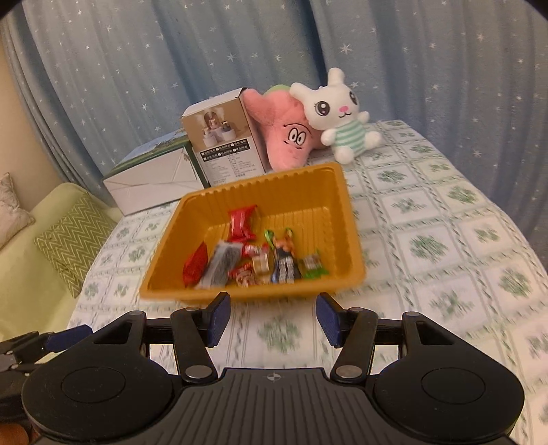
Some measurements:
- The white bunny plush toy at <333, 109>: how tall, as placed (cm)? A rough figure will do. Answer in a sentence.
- It stands 16 cm high.
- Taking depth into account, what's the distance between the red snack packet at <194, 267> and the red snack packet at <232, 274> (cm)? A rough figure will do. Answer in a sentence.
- I'd say 5 cm.
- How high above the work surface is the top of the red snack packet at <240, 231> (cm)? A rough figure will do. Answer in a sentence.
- Its top is 4 cm up.
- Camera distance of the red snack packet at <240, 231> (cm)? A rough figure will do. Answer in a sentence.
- The depth is 38 cm.
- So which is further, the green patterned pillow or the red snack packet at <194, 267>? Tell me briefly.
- The green patterned pillow, by depth.
